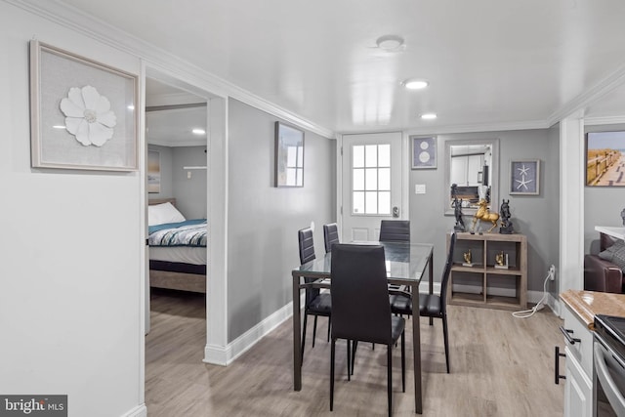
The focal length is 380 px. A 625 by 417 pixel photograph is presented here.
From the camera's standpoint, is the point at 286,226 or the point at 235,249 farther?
the point at 286,226

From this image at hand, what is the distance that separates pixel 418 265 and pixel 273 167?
66.1 inches

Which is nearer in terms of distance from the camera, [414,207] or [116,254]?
[116,254]

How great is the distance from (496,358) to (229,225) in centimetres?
239

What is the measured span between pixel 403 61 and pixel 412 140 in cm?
281

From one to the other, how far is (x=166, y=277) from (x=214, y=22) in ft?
11.5

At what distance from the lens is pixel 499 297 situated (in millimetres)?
4688

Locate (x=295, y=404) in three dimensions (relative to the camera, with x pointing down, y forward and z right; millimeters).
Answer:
(1243, 2426, -108)

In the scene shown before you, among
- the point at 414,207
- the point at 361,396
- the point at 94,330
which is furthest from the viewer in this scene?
the point at 414,207

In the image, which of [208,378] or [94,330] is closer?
[94,330]

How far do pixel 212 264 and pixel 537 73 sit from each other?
107 inches

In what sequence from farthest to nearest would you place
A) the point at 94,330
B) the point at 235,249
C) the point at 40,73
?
the point at 235,249
the point at 94,330
the point at 40,73

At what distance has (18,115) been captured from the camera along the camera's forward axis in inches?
60.6

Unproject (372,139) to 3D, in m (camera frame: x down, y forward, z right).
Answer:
(-0.94, 5.20, 0.81)

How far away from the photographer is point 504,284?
15.5 ft

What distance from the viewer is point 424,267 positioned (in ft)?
9.00

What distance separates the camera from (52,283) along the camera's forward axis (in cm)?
169

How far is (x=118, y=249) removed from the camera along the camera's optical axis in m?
2.02

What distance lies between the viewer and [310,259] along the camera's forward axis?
10.7 feet

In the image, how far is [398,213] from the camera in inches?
202

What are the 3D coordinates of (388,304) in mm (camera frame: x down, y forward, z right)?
(563, 2252, 445)

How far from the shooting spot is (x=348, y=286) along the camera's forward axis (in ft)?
7.56

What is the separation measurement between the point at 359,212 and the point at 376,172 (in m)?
0.60
